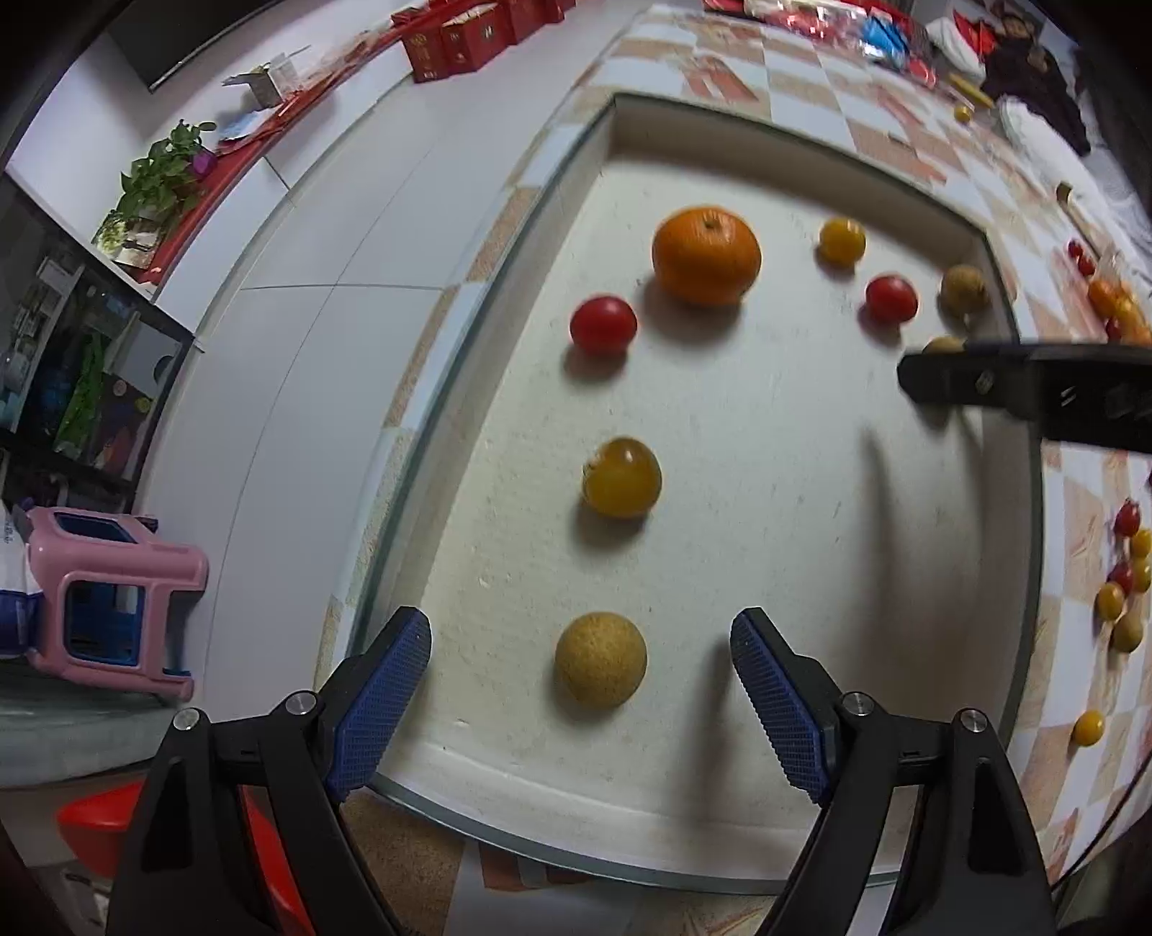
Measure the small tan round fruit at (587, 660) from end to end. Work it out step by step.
Physical size ≈ 2.4 cm
Opposite edges: (555, 660), (646, 660)
Apparent size = 646 - 555 = 91 px
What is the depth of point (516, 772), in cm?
11.7
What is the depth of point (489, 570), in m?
0.133
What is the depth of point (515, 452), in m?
0.142
